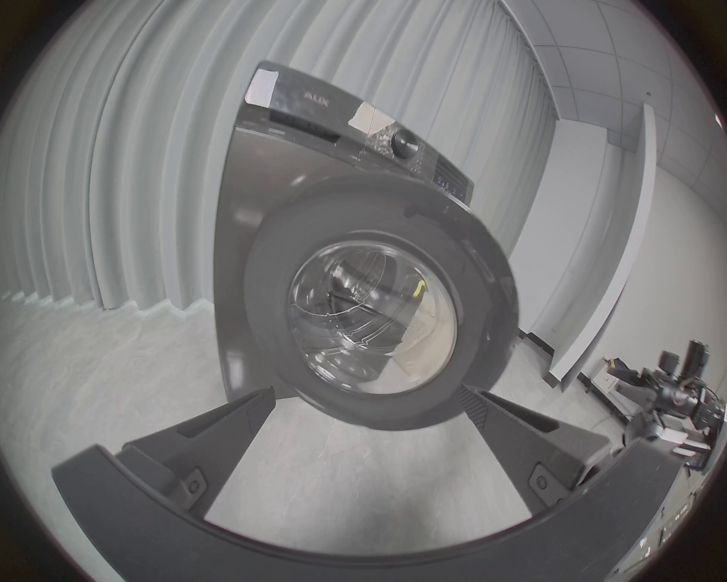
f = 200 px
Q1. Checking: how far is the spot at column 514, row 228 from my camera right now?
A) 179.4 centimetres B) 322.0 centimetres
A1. A

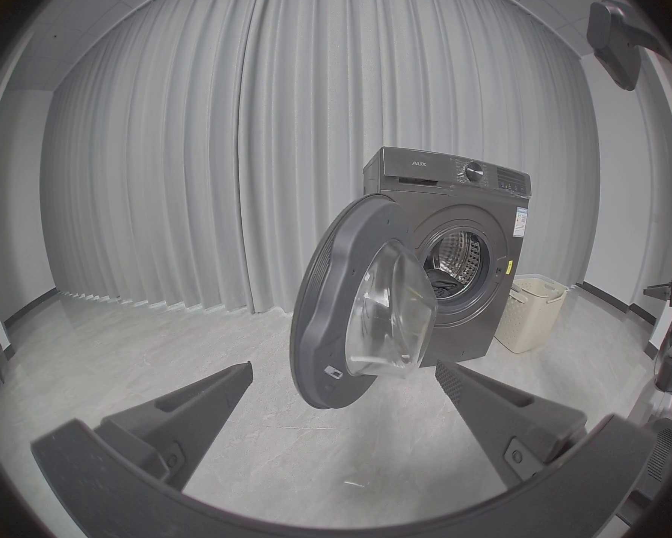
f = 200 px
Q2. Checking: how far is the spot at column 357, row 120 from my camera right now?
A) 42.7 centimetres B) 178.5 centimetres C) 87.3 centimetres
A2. C

